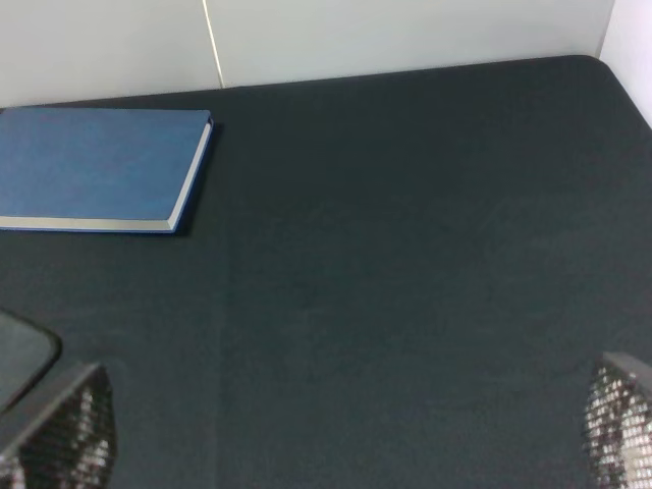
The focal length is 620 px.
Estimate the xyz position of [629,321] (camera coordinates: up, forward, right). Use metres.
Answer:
(-0.050, 0.419, 0.201)

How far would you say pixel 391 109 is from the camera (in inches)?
23.50

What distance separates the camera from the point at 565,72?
0.62 meters

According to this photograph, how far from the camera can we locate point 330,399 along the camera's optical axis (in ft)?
1.29

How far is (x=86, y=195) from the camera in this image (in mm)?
518

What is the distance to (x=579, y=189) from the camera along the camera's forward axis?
0.51m

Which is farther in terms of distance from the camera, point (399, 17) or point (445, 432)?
point (399, 17)

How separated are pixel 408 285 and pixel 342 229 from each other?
0.248 ft

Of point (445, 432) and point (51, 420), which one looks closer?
point (51, 420)

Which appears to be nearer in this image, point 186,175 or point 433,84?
point 186,175

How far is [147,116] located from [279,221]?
18.5 centimetres

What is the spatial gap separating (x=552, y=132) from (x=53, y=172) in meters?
0.44

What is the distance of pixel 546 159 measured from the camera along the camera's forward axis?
535 millimetres

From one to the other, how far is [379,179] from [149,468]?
11.34 inches

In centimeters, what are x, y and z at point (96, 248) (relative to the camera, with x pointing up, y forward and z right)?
(-0.2, 49.7, -18.5)

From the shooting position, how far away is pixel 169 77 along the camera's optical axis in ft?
2.07

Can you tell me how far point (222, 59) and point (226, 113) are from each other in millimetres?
58

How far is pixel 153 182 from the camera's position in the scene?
0.52 metres

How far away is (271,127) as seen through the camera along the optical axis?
1.929 ft

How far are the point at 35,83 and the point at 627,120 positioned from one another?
566 millimetres

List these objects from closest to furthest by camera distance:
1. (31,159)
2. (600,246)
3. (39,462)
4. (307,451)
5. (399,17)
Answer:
(39,462) < (307,451) < (600,246) < (31,159) < (399,17)

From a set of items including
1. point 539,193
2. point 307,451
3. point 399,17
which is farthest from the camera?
point 399,17

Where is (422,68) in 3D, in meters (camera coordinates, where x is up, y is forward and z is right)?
(0.184, 0.646, 0.097)
